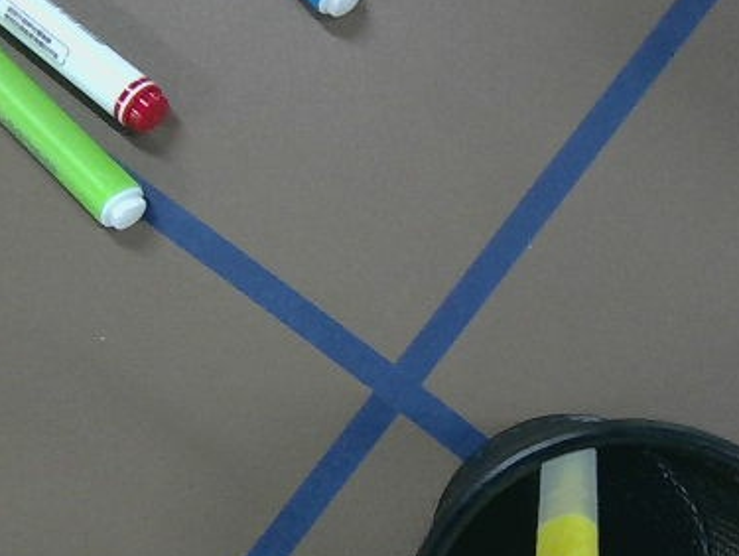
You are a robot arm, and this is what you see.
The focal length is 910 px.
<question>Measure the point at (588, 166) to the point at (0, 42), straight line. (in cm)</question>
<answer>~18.6 centimetres</answer>
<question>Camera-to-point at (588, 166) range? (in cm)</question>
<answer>~27.1 centimetres</answer>
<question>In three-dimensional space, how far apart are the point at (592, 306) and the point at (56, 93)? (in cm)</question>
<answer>~17.6 centimetres</answer>
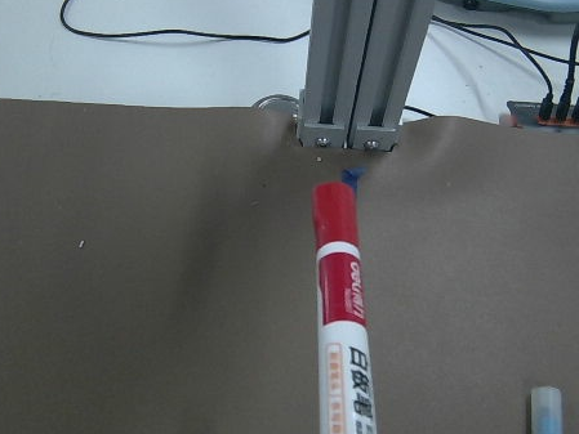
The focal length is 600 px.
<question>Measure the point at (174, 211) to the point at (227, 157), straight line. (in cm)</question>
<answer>~5.3 centimetres</answer>
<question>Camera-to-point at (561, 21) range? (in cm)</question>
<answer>~63.8 centimetres</answer>
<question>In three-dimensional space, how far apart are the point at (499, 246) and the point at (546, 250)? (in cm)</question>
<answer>~3.0 centimetres</answer>
